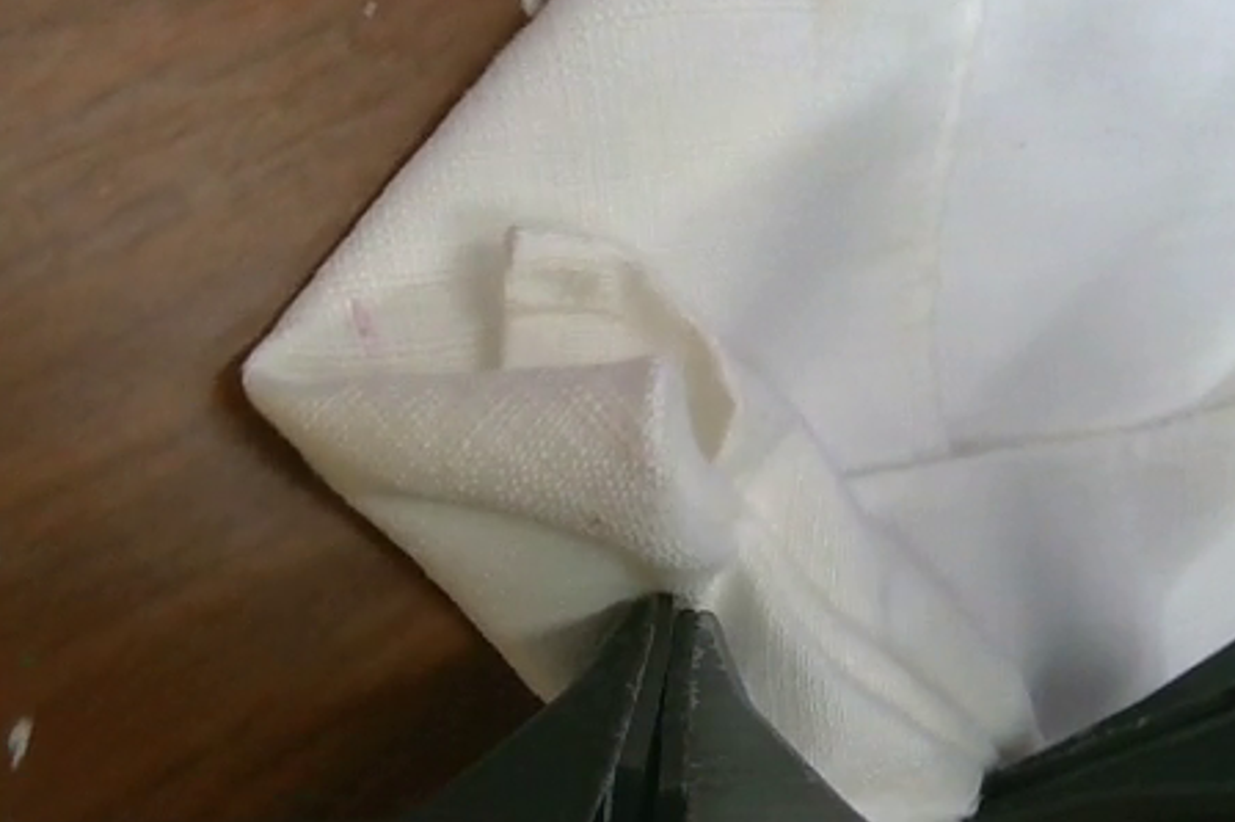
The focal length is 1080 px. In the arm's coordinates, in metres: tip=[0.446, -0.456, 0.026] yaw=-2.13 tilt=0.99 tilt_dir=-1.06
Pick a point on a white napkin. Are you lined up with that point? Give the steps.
White napkin: at (894, 282)
Going straight down, the gripper lands at: (640, 624)
Offset right in the picture ≈ 0.049 m
Offset up in the picture ≈ 0.053 m
Picture right, in the arm's axes = (cos(yaw), sin(yaw)) = (cos(-2.13), sin(-2.13)) = (-0.531, -0.848)
Picture up, in the arm's axes = (-sin(yaw), cos(yaw)) = (0.848, -0.531)
Move = offset right × picture right + offset up × picture up = 0.049 × (-0.531, -0.848) + 0.053 × (0.848, -0.531) = (0.019, -0.070) m
Target = tip + move = (0.446, -0.456) + (0.019, -0.070) = (0.465, -0.526) m
Length of the move = √(0.019² + (-0.070)²) = 0.073 m
Lined up (within 0.02 m)? 0.073 ≥ 0.02, so no
